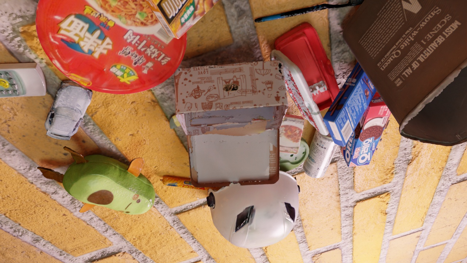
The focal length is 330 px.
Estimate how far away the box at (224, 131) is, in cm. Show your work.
Opposite edges: (227, 64), (227, 185)
Physical size ≈ 21.8 cm
Size in the image = 185 − 64 = 121 px
Depth = focal length × physical size / size in the image = 330 × 21.8 / 121 = 59.5 cm
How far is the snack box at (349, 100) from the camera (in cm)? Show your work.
Opposite edges: (367, 75), (331, 138)
Physical size ≈ 13.8 cm
Size in the image = √((367 − 331)² + (138 − 75)²) = 73 px
Depth = focal length × physical size / size in the image = 330 × 13.8 / 73 = 62.4 cm
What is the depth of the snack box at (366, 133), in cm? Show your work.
Opposite edges: (385, 104), (347, 165)
Physical size ≈ 16.4 cm
Size in the image = √((385 − 347)² + (165 − 104)²) = 72 px
Depth = focal length × physical size / size in the image = 330 × 16.4 / 72 = 75.2 cm
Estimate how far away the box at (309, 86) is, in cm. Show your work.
Opposite edges: (277, 38), (327, 134)
Physical size ≈ 19.7 cm
Size in the image = √((327 − 277)² + (134 − 38)²) = 108 px
Depth = focal length × physical size / size in the image = 330 × 19.7 / 108 = 60.2 cm
